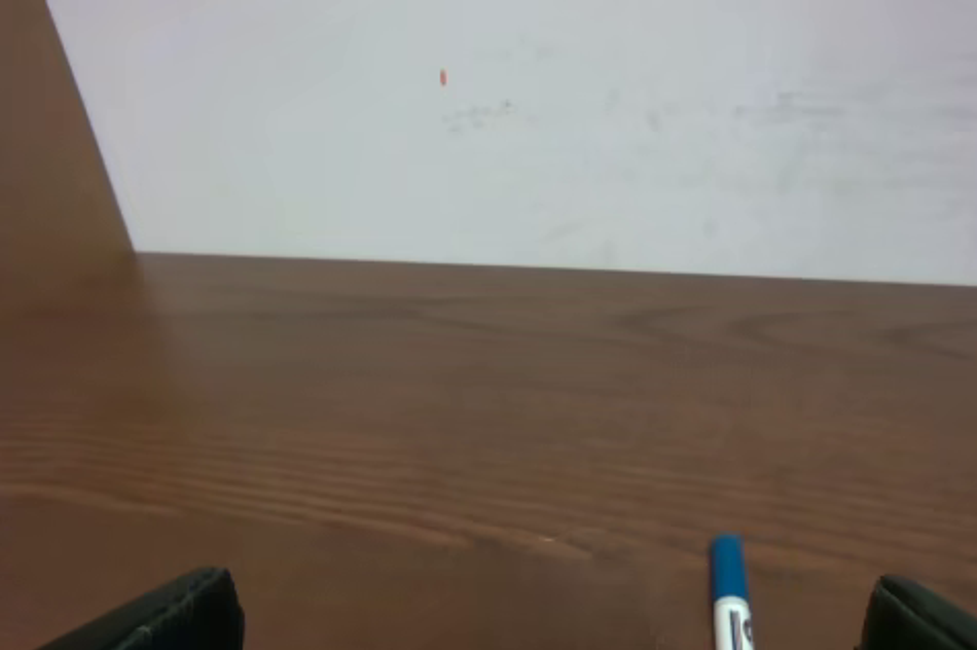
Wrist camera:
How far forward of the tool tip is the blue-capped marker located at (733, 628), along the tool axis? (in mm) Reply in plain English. In the pointing direction, the distance still to close between the jaws and the blue-capped marker located at (733, 628) is 123 mm.
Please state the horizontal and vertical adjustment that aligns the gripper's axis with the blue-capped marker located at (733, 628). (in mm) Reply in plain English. The sideways and vertical offset from the gripper's axis to the blue-capped marker located at (733, 628) is 76 mm to the right and 136 mm down.
